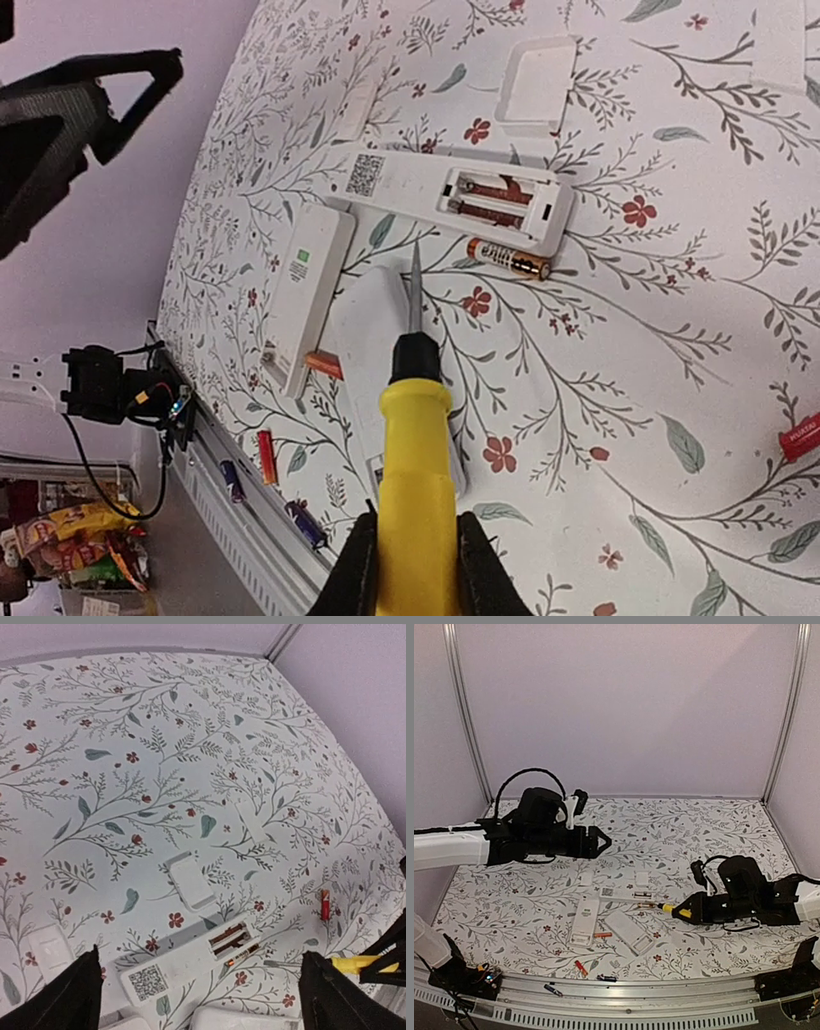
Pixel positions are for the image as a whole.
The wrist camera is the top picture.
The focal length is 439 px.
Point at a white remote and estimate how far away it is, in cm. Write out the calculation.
Position in the image: (423, 193)
Endpoints: (441, 226), (460, 157)
Size in the image = sqrt((460 - 441)^2 + (226 - 157)^2) = 72 px
True size ≈ 3.5 cm
Depth = focal length * true size / size in the image = 439 * 3.5 / 72 = 21.3 cm
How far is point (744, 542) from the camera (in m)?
0.11
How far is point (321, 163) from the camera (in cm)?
33.5
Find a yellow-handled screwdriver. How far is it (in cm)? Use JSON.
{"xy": [412, 425], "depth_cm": 9.7}
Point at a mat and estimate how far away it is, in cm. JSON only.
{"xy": [603, 347], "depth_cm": 16.6}
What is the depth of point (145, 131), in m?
0.59
